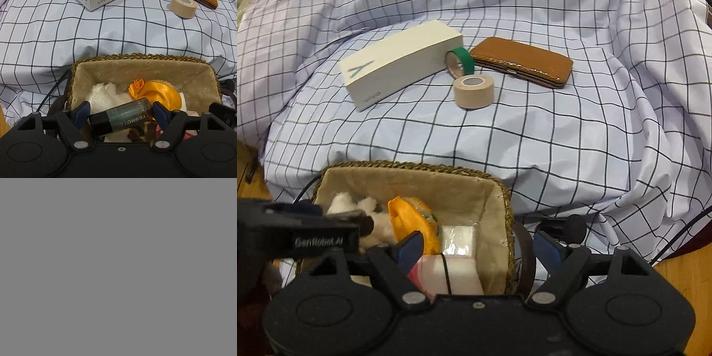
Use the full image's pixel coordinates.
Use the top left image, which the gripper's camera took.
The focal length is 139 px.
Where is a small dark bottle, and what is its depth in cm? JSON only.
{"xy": [121, 118], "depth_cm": 13.2}
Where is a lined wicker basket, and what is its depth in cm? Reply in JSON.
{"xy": [206, 79], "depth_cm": 20.9}
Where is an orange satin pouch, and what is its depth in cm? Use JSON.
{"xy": [160, 93], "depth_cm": 19.0}
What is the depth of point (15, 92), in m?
0.21
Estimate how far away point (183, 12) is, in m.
0.20
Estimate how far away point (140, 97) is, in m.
0.21
